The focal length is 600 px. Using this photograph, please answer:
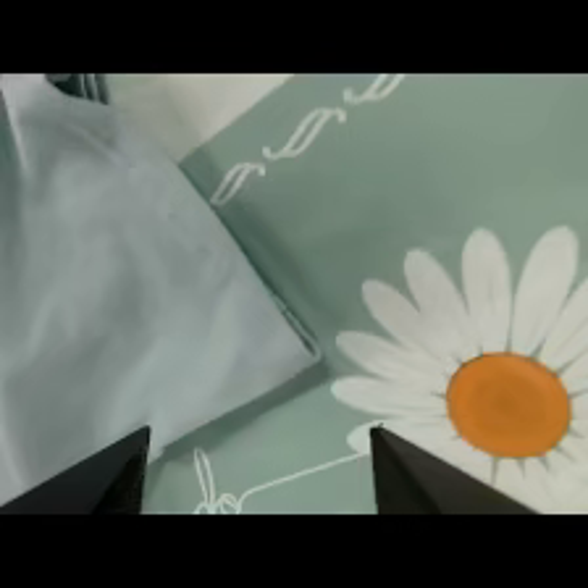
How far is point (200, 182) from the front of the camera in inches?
9.59

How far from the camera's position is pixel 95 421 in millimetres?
308

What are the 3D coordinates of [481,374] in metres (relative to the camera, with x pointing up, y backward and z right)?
(-0.017, -0.213, 0.080)

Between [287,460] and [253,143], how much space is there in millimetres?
132

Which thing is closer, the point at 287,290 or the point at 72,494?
the point at 72,494

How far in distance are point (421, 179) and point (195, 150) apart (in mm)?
90

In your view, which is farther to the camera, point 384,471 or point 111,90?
point 111,90

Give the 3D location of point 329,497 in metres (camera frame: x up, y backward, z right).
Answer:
(-0.072, -0.254, 0.031)

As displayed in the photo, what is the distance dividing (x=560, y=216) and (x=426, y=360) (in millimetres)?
65

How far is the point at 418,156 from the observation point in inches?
8.03

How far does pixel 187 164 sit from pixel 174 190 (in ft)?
0.04

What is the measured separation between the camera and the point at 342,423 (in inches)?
9.53

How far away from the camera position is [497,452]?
217mm

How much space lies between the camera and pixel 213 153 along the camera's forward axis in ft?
0.78

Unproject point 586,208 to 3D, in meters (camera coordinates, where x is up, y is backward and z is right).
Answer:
(0.036, -0.186, 0.102)

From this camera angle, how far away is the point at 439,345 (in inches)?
8.51

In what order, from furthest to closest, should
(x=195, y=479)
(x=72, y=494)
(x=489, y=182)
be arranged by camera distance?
(x=195, y=479)
(x=489, y=182)
(x=72, y=494)

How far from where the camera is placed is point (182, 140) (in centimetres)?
24.2

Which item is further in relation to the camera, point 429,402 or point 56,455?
point 56,455

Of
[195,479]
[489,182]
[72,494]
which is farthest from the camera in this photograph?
[195,479]

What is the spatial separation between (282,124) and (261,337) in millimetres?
84

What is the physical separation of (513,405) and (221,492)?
137 mm

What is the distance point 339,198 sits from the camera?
0.22m
